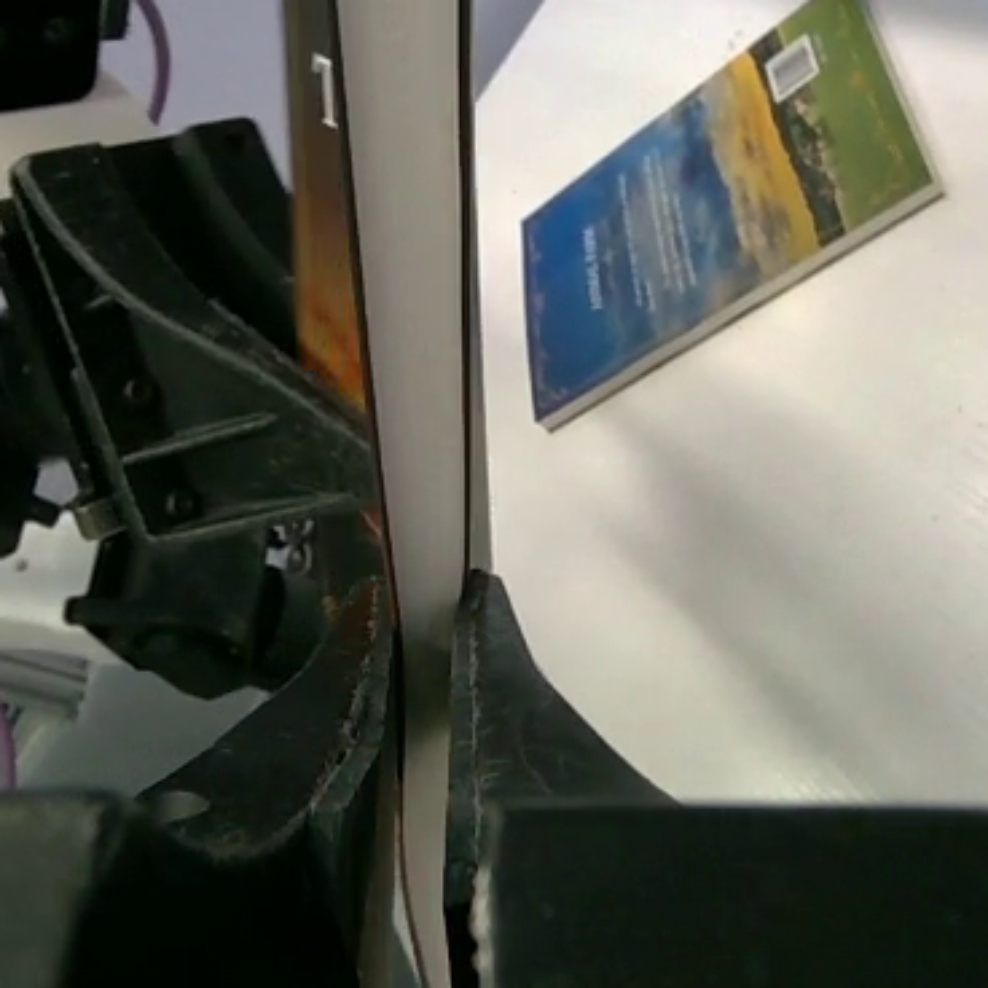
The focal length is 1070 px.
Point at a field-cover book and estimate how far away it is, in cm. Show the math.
Location: (736, 189)
Edges: (525, 305), (895, 83)
Size in pixels = √((895 − 525)² + (305 − 83)²) = 431 px
Actual size ≈ 20.6 cm
Distance = focal length × actual size / size in pixels = 1070 × 20.6 / 431 = 51.1 cm
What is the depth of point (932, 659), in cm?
33.4
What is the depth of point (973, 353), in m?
0.363
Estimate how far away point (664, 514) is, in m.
0.441
